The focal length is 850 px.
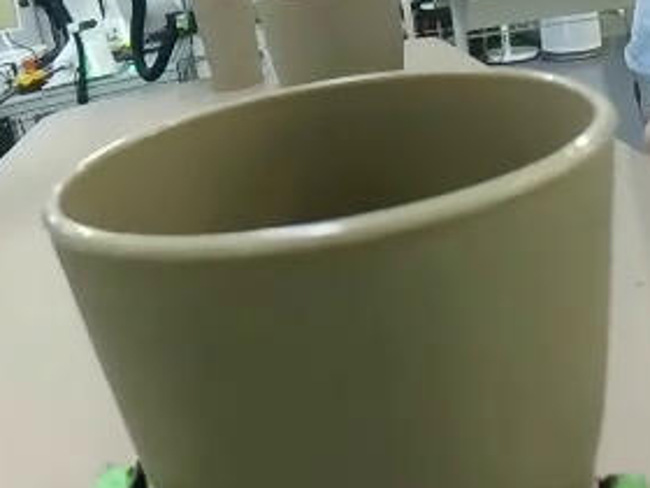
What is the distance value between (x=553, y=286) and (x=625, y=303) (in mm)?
264

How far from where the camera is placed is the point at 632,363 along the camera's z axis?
0.294m

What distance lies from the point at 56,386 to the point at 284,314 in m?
0.361

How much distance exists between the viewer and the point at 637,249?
372mm

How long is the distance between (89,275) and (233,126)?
0.056 m

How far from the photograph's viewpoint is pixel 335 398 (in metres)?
0.086

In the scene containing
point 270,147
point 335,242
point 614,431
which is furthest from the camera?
point 614,431

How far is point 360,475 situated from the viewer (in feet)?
0.302

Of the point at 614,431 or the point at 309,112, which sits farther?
the point at 614,431

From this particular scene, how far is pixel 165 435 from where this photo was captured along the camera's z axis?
0.322 ft

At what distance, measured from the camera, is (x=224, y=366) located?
0.087m

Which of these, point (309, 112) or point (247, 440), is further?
point (309, 112)

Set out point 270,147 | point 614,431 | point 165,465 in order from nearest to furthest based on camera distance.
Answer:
point 165,465, point 270,147, point 614,431

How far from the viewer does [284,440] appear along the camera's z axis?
91mm

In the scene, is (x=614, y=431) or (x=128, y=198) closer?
(x=128, y=198)

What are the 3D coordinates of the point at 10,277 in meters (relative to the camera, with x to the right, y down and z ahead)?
(-0.234, 0.026, 0.602)

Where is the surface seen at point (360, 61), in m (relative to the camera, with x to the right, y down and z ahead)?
(0.022, -0.111, 0.507)

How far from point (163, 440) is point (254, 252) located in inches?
1.32

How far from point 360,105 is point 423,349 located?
70 mm

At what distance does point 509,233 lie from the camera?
8.3 cm

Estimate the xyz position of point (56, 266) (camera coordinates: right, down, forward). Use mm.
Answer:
(-194, 17, 592)

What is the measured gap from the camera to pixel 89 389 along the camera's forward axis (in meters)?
0.400
